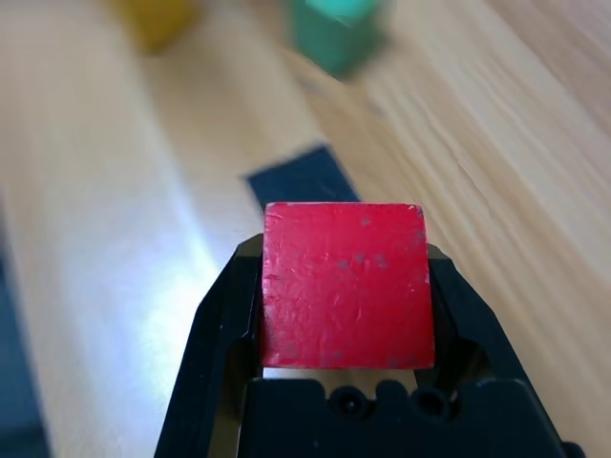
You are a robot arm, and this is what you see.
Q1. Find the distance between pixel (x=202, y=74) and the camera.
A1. approximately 224 mm

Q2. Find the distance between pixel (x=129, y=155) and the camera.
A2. approximately 204 mm

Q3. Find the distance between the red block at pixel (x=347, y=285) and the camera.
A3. approximately 97 mm

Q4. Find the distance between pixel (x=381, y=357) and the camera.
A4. approximately 91 mm

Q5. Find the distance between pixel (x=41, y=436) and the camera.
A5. approximately 155 mm

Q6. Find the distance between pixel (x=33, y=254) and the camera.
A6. approximately 185 mm

